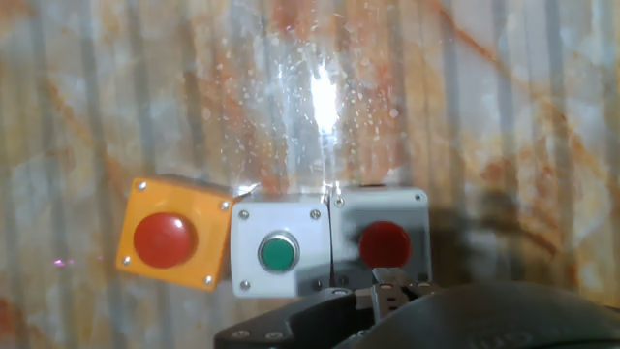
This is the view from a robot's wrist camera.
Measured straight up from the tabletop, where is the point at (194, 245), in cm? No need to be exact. About 7 centimeters.
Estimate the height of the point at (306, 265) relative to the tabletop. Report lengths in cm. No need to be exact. About 7 centimeters.
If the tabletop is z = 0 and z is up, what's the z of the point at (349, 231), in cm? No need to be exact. About 7 centimeters.
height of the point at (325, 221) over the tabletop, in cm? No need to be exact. About 7 centimeters.
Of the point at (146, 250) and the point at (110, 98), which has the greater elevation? The point at (146, 250).
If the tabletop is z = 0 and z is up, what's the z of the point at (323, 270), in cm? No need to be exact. About 7 centimeters.
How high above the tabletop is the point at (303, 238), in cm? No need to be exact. About 7 centimeters.
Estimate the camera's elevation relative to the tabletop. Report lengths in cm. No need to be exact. About 39 centimeters.
